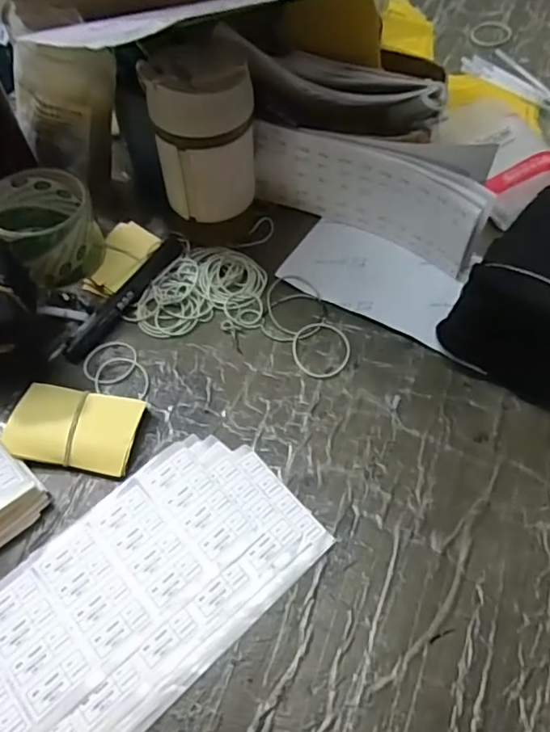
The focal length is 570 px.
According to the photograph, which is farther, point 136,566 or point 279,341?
point 279,341

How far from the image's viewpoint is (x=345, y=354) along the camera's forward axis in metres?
0.471

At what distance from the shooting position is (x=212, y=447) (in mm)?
425

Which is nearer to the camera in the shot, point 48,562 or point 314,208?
point 48,562

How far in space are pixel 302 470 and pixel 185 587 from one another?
0.113m

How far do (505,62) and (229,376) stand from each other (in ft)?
1.739

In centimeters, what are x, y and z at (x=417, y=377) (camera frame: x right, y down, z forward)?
(11.5, 0.9, 46.0)

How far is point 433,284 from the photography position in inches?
19.89

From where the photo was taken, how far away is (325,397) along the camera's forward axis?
450 mm

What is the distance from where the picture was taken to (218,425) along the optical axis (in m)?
0.437

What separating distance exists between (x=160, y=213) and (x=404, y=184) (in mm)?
222

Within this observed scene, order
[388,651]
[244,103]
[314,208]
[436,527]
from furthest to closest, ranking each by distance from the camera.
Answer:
[314,208] > [244,103] > [436,527] > [388,651]

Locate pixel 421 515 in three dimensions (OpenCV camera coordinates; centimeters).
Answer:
(10.2, 10.5, 39.8)

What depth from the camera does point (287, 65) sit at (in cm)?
45.5

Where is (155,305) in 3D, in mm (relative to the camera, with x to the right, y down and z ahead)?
(-103, -53, 495)

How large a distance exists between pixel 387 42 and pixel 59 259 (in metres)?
0.501

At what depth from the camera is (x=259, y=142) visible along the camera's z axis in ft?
1.682

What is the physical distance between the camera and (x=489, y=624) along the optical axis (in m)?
0.360

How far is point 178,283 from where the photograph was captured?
0.504 metres

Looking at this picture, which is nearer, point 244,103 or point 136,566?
point 136,566

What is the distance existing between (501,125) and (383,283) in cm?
23.8

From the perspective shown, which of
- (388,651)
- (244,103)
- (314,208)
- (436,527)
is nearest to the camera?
(388,651)

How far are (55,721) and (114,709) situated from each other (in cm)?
3.3
